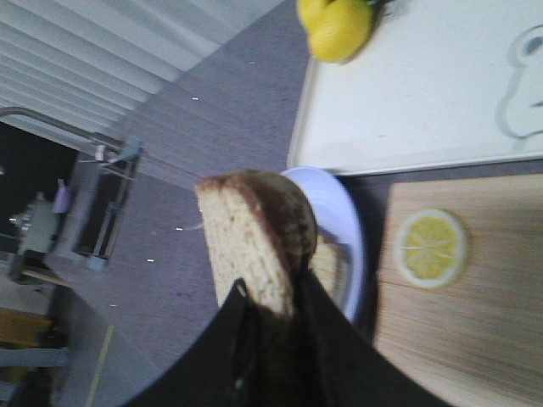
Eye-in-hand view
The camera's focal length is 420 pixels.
need distance the point at (204, 298) to the point at (326, 272)
(in centimeters) A rough figure will do. Tell me briefly. Answer: Measured in 3D, the distance from the point at (204, 298) to the point at (326, 272) is 26 cm.
need distance the point at (260, 160) to the point at (454, 19)
(in centimeters) A rough figure will do. Tell me briefly. Answer: Measured in 3D, the distance from the point at (260, 160) to the point at (454, 19) is 30 cm.
need distance the point at (212, 245) to the point at (134, 335)
(in centimeters) A rough figure will do. Tell me briefly. Answer: Measured in 3D, the distance from the point at (212, 245) to the point at (134, 335) is 68 cm.
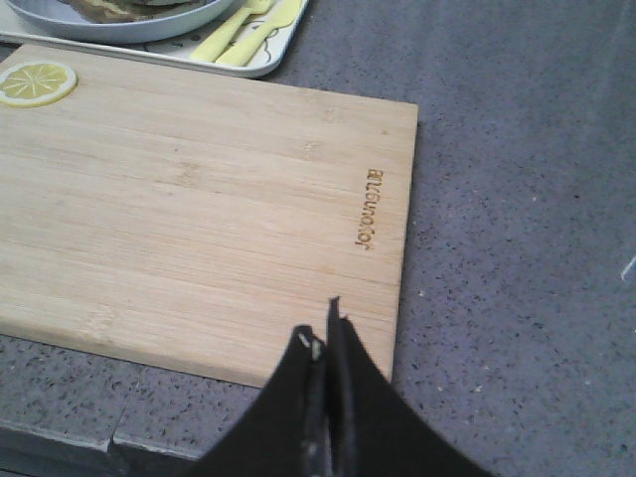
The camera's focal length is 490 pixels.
need distance the point at (334, 78) to the point at (472, 192)
(in centimeters) A rough figure will do. Tell me briefly. Answer: Measured in 3D, the distance from the point at (334, 78) to the point at (472, 192) is 17 cm.
need distance the point at (390, 415) to the point at (265, 344)
(in centimeters) A rough figure will do. Tell me briefly. Answer: Measured in 3D, the distance from the point at (390, 415) to the point at (265, 344) is 17 cm.
need distance the point at (180, 22) to the point at (46, 249)
(in centimeters) A rough figure will do. Tell me briefly. Answer: Measured in 3D, the distance from the point at (180, 22) to the point at (46, 249) is 25 cm.
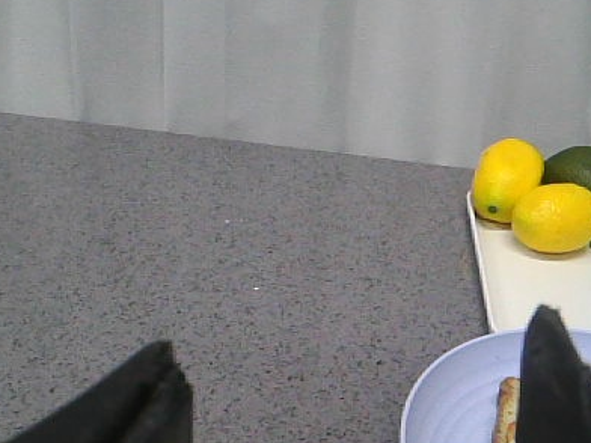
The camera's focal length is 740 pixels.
need distance the point at (159, 258) to the point at (456, 401)
(in centimeters) A rough figure will do. Tell me briefly. Answer: Measured in 3D, the distance from the point at (159, 258) to the point at (456, 401) is 25 cm.
need distance the point at (358, 139) to the point at (585, 315)
(in centimeters) A rough figure will do. Tell me briefly. Answer: Measured in 3D, the distance from the point at (358, 139) to the point at (585, 315) is 33 cm.
need distance the point at (444, 9) to the point at (175, 121)
(in centimeters) A rough figure will do. Tell me briefly. Answer: Measured in 3D, the distance from the point at (444, 9) to the point at (175, 121) is 29 cm.
